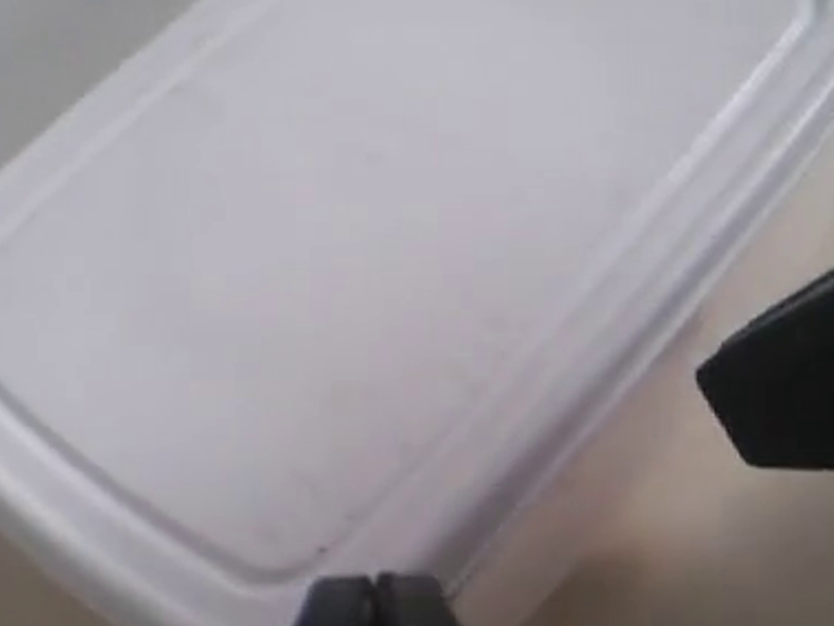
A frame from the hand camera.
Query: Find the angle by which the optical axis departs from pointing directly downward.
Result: 40°
